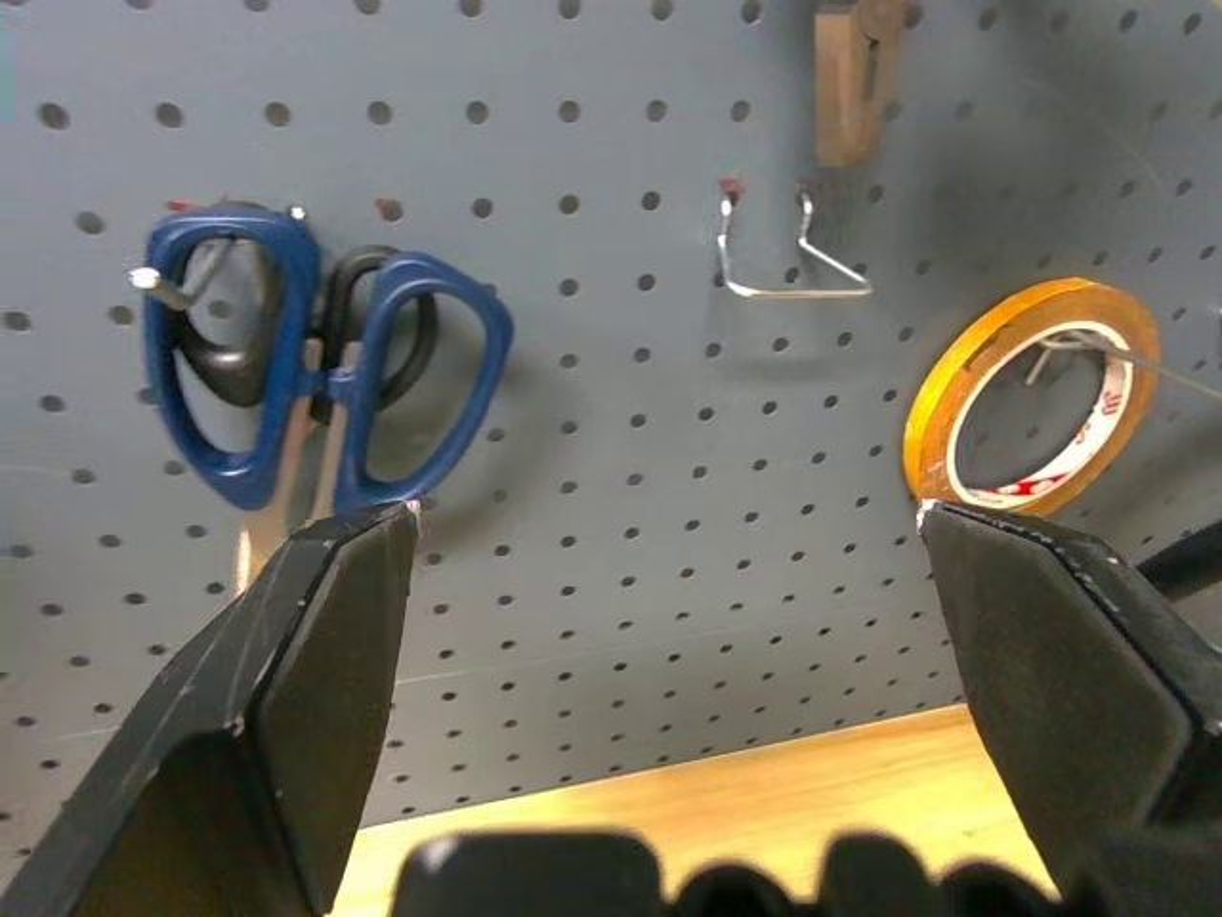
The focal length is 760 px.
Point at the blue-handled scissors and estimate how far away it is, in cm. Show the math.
Location: (252, 478)
Endpoints: (162, 404), (485, 288)
Apparent size = √((485 − 162)² + (404 − 288)²) = 343 px
Physical size ≈ 8.9 cm
Distance from the camera = focal length × physical size / apparent size = 760 × 8.9 / 343 = 19.7 cm
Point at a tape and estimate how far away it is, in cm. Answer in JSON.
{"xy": [1072, 304], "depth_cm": 26.3}
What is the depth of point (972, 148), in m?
0.232
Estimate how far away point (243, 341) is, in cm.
20.4
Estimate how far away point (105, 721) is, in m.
0.272
